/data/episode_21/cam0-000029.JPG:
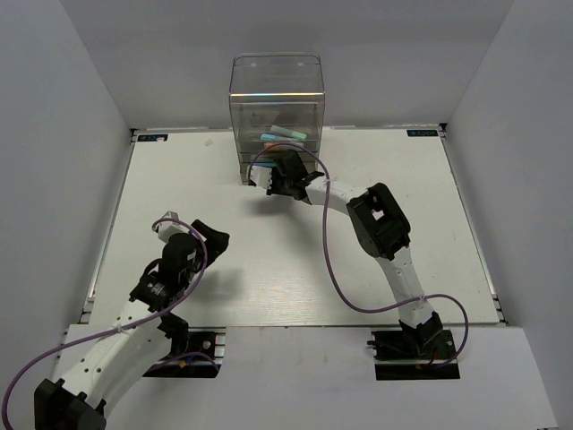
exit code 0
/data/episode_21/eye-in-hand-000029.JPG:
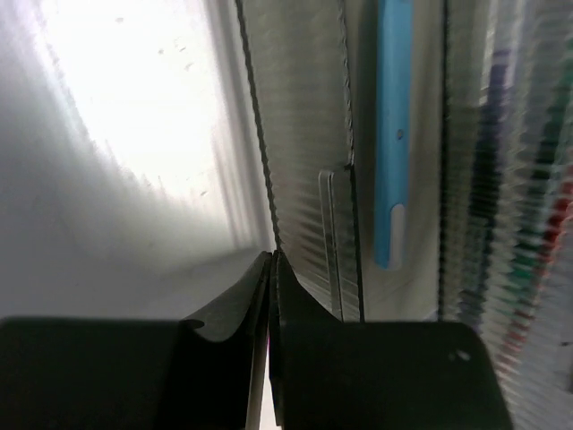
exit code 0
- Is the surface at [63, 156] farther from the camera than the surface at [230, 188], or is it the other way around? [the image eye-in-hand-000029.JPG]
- The surface at [230, 188].
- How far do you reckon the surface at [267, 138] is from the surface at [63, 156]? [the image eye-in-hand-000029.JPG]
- 71 mm.
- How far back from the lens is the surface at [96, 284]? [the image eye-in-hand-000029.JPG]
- 121 mm.
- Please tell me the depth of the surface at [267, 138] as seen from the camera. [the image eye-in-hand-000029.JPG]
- 141 mm.
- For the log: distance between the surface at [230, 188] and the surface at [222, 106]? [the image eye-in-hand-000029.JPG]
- 31 mm.
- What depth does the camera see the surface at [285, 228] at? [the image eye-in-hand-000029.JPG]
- 156 mm.
